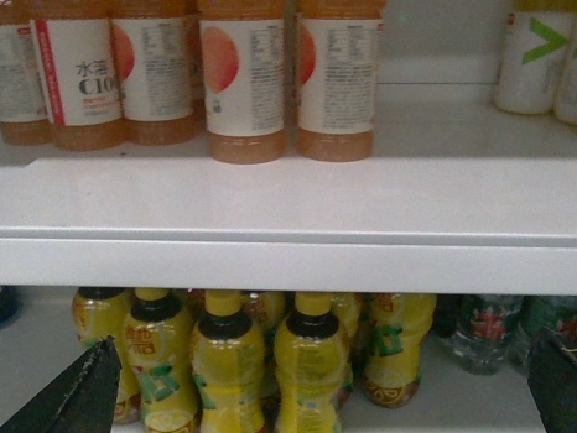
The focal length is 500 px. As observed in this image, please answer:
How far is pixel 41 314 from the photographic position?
27.77 inches

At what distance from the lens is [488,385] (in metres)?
0.591

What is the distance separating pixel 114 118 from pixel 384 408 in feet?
1.379

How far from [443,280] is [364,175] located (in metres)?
0.114

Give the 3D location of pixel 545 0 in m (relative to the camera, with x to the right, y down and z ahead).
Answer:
(0.245, -0.206, 0.493)

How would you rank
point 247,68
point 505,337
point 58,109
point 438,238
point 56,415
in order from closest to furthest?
point 56,415 < point 438,238 < point 247,68 < point 58,109 < point 505,337

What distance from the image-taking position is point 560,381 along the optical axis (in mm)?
90

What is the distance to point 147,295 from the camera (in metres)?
0.429

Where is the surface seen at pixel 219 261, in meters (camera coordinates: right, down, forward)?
(-0.041, 0.027, 0.291)

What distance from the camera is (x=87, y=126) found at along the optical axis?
42.0cm

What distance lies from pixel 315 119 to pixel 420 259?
0.153 metres

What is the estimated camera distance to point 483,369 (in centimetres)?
60.1

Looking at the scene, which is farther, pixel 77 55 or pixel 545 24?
pixel 545 24

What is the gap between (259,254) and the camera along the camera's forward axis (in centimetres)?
29.0

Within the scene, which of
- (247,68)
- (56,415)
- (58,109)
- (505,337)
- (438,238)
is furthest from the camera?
(505,337)

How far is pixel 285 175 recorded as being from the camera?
377mm

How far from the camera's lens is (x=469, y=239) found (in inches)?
11.54

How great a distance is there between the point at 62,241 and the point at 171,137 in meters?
0.180

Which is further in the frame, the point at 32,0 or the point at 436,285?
the point at 32,0

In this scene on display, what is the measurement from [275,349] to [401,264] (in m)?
0.180

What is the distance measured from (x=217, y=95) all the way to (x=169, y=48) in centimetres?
7.5

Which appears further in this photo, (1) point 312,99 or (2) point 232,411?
(2) point 232,411

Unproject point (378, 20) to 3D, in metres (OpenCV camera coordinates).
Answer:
(0.065, -0.143, 0.374)
